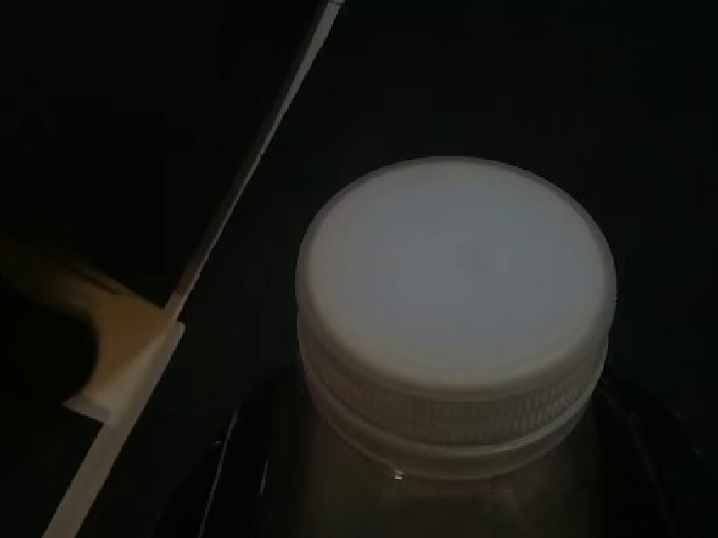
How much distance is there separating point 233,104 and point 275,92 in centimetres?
5.4

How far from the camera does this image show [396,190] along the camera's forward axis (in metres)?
0.083

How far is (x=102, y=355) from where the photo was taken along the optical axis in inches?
16.84

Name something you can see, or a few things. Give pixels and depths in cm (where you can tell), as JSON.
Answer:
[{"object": "white screw cap", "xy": [457, 287], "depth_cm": 7.1}, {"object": "clear bottle", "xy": [450, 520]}]

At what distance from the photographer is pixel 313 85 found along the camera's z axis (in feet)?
1.483

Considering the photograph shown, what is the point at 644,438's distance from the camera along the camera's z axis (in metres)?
0.077

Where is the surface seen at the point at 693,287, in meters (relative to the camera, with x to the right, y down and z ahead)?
(0.196, 0.011, 0.397)

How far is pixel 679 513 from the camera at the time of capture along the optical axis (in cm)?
6.8

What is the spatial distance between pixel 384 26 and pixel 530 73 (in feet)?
0.337

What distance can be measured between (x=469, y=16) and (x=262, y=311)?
237 mm

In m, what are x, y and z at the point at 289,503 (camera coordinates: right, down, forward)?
(-0.008, 0.026, 0.078)

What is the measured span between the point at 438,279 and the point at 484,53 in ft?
1.326

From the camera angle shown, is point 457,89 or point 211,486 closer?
point 211,486

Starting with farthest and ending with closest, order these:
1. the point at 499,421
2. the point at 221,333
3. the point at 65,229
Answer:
the point at 221,333 → the point at 65,229 → the point at 499,421

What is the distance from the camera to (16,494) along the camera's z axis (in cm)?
41.7

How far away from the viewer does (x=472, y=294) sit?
70mm

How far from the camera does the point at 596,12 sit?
441 millimetres

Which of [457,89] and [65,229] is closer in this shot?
[65,229]
